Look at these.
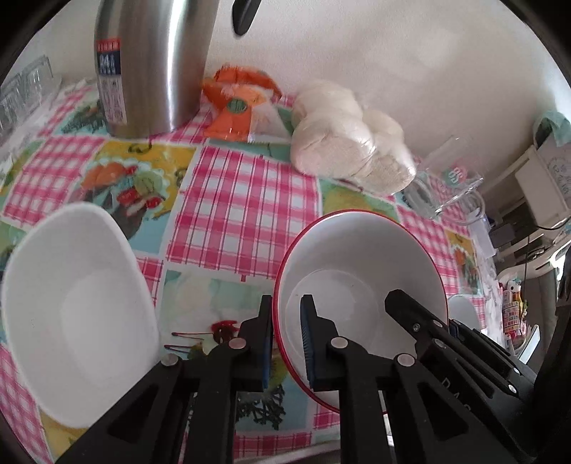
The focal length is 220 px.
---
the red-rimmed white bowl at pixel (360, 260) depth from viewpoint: 0.141 m
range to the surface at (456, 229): 0.312 m
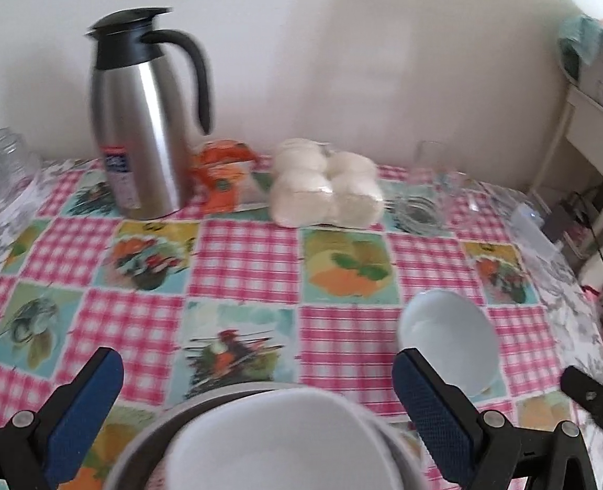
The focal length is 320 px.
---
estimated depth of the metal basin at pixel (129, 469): 0.150 m
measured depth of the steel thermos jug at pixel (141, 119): 0.312 m
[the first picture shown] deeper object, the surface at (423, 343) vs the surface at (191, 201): the surface at (191, 201)
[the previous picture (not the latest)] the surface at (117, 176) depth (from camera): 0.150 m
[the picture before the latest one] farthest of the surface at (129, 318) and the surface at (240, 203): the surface at (240, 203)
